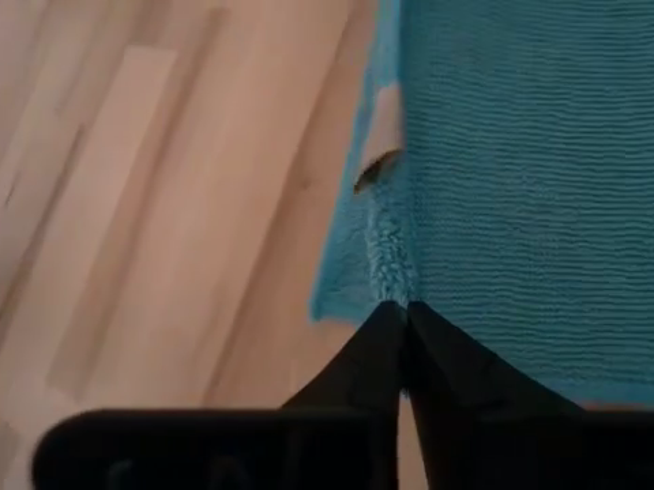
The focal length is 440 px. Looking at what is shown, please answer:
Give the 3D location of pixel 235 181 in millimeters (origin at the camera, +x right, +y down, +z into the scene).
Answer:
(-39, -27, 195)

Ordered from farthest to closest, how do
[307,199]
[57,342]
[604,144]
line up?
[57,342], [307,199], [604,144]

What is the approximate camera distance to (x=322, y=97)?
186 mm

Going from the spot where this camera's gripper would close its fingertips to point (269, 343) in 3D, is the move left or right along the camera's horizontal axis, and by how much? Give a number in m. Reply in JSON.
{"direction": "left", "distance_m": 0.042}

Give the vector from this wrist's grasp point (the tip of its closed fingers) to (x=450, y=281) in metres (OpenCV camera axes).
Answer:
(0.021, -0.008, 0.036)

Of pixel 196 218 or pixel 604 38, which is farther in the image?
pixel 196 218

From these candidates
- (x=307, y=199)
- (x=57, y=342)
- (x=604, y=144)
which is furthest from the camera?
(x=57, y=342)

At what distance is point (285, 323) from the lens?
0.17 m

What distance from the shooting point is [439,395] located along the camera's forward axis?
70mm

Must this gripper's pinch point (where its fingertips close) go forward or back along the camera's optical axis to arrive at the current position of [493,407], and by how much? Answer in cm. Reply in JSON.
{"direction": "back", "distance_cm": 5.2}

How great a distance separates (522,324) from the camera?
132 millimetres

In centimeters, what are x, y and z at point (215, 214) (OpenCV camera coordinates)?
(-4.7, -1.3, 19.5)

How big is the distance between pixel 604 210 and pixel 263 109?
0.462 ft

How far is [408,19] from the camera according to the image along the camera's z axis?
0.17 meters

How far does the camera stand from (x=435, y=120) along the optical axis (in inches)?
6.25

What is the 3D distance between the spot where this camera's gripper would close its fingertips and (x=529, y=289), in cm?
5.1

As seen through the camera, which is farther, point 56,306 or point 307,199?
point 56,306

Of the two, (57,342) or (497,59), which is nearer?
(497,59)

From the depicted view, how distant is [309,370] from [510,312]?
0.07 metres

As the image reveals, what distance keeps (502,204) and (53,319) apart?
0.21m

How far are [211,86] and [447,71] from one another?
0.11m

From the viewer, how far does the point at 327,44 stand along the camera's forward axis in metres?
0.19

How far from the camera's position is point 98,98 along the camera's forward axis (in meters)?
0.25

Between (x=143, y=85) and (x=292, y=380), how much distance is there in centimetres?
16.9

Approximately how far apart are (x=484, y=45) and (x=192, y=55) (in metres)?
0.14

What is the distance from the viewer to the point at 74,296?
220 millimetres

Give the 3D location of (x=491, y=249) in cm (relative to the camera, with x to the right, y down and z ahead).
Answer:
(5.4, 0.2, 14.1)
